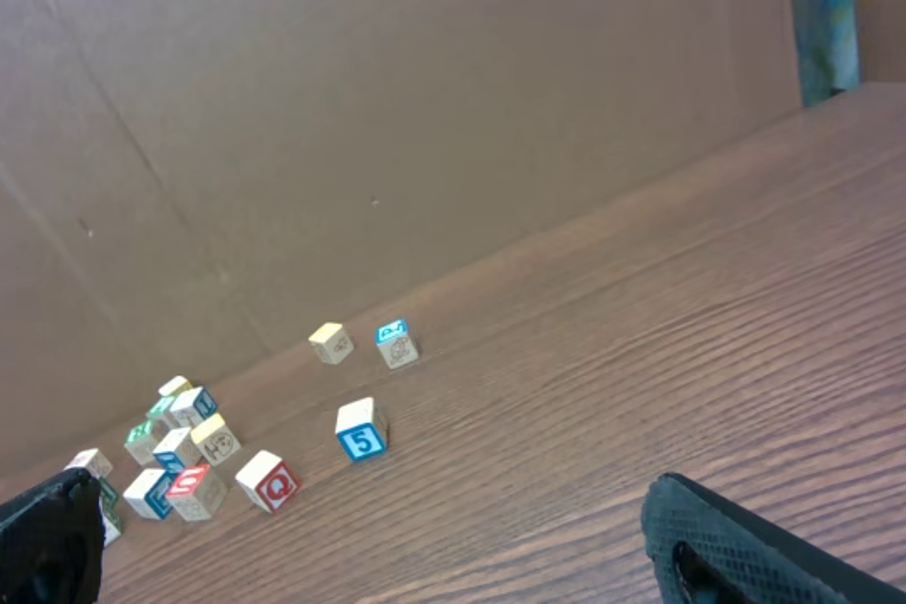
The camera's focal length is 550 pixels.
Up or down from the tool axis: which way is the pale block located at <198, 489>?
down
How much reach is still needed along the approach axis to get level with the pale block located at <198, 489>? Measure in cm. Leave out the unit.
25.1
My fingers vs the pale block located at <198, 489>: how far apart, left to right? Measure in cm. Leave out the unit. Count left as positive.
14.8
